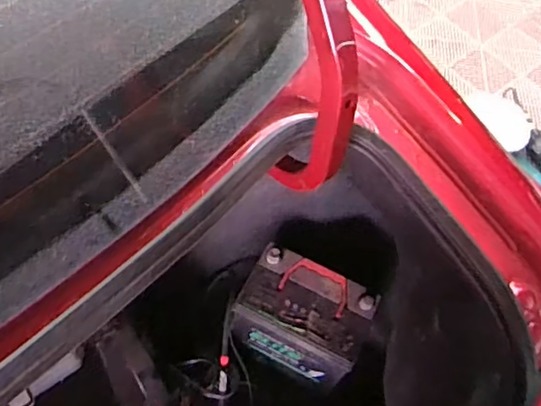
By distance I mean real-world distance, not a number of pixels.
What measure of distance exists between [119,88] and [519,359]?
39.5 cm

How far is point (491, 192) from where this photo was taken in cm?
54.3

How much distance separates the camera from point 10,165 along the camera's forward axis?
40.0 cm

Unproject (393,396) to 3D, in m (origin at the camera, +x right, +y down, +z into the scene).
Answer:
(0.145, 0.230, 0.700)

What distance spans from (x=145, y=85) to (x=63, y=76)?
6.4cm

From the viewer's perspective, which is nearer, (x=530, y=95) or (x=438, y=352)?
(x=438, y=352)

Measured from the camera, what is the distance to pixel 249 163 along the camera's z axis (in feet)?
1.578

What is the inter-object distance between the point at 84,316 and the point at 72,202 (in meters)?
0.085

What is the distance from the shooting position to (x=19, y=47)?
41.5 centimetres

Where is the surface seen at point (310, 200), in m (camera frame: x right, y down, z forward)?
(0.061, -0.003, 0.906)

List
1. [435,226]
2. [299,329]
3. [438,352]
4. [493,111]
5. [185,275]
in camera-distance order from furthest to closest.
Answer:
[493,111] > [185,275] > [299,329] > [438,352] > [435,226]

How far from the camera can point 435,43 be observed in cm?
228.0

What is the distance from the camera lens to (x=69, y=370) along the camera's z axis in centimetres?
91.7

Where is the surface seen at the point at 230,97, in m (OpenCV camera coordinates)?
(-0.035, -0.091, 0.503)

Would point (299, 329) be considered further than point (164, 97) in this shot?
Yes

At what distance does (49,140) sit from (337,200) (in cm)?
54.1

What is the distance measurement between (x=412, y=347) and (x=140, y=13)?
0.468 metres

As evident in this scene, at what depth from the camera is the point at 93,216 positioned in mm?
426

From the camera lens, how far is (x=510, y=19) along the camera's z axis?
8.436 ft

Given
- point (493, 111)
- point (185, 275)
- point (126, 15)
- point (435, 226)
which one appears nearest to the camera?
point (126, 15)

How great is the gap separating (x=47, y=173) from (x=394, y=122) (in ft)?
1.081

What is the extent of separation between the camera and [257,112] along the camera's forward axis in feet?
1.686
